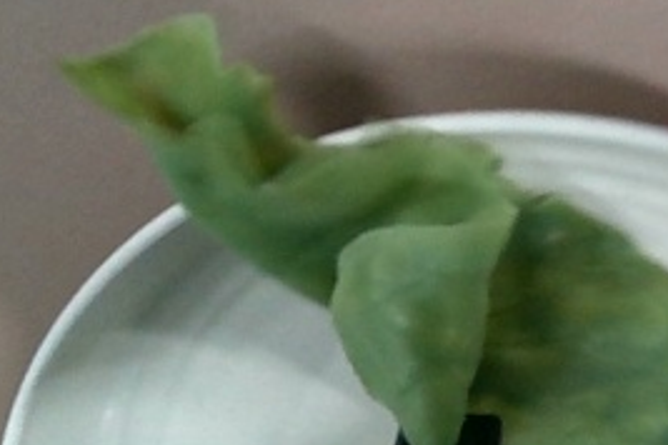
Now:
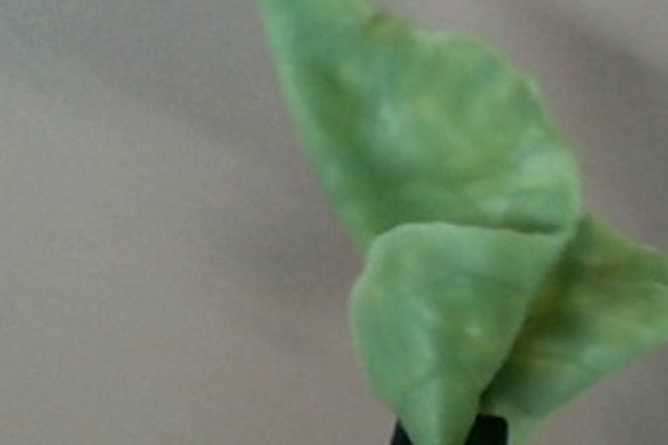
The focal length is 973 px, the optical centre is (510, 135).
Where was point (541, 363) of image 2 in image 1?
moved
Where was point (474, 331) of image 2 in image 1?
moved
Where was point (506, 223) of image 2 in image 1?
moved
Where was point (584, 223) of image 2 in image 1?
moved
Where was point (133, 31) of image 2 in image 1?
out of view
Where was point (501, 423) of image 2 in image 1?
on the gripper
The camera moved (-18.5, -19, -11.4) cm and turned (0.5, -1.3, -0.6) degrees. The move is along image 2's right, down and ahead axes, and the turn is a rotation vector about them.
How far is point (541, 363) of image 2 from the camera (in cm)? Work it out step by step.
Same point in image 1: it moved, so can't triangulate
Depth ~ 16.3 cm
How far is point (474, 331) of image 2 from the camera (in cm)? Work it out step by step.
Same point in image 1: it moved, so can't triangulate
Depth ~ 14.6 cm
